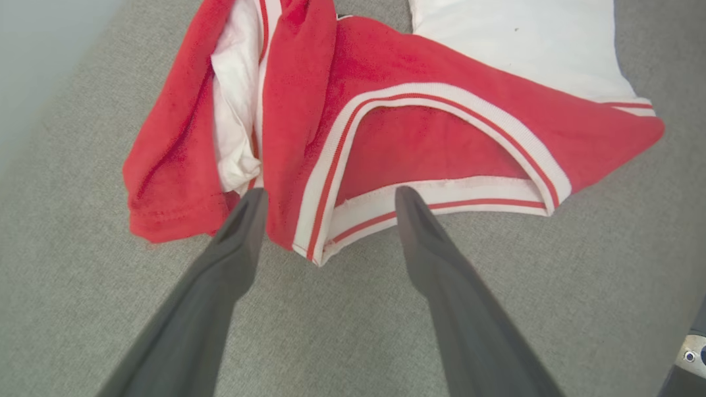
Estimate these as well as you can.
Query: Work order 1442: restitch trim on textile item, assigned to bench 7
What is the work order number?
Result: 1442
Query: Note to self: check how much farther point column 74, row 314 is from the camera than the point at column 424, row 138.
Result: About 37mm
Query: From this vantage point, how far off is point column 149, row 36?
Result: About 254mm
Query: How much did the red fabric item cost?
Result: The photo can't show that.
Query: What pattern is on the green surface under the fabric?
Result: The surface is grey, not green, and has no obvious pattern.
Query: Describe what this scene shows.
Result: A crumpled red fabric item with white and red striped trim lies on a plain grey surface, with white fabric beside it. Two dark, blurry gripper fingers reach in from the bottom edge. A small part of a metal and black object shows at the lower right edge.
